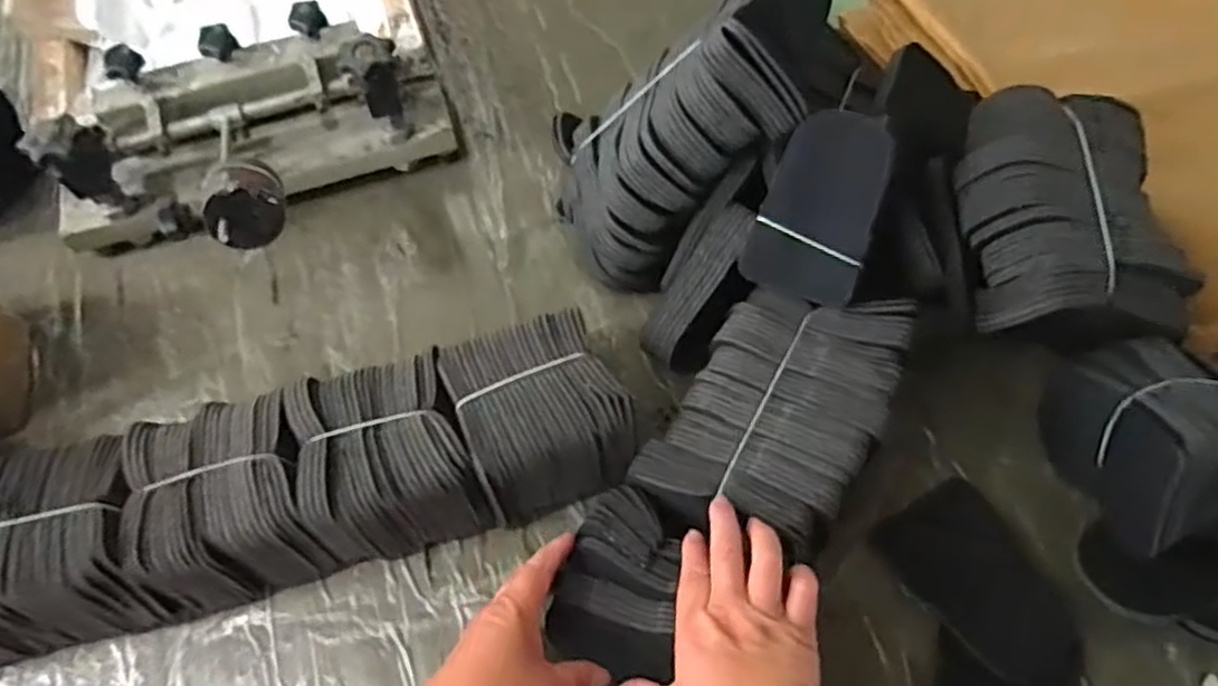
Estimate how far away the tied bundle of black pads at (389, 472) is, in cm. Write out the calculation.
Opposite edges: (352, 371), (407, 555)
Physical size ≈ 14.5 cm
Size in the image = √((407 − 352)² + (555 − 371)²) = 192 px
Focal length ≈ 770 px
Depth = focal length × physical size / size in the image = 770 × 14.5 / 192 = 58.2 cm
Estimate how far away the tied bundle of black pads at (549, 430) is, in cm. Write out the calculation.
Opposite edges: (516, 324), (581, 500)
Physical size ≈ 14.4 cm
Size in the image = √((581 − 516)² + (500 − 324)²) = 188 px
Depth = focal length × physical size / size in the image = 770 × 14.4 / 188 = 59.0 cm
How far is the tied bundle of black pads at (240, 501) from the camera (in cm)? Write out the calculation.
Opposite edges: (119, 536), (293, 480)
Physical size ≈ 13.6 cm
Size in the image = √((293 − 119)² + (536 − 480)²) = 183 px
Depth = focal length × physical size / size in the image = 770 × 13.6 / 183 = 57.2 cm
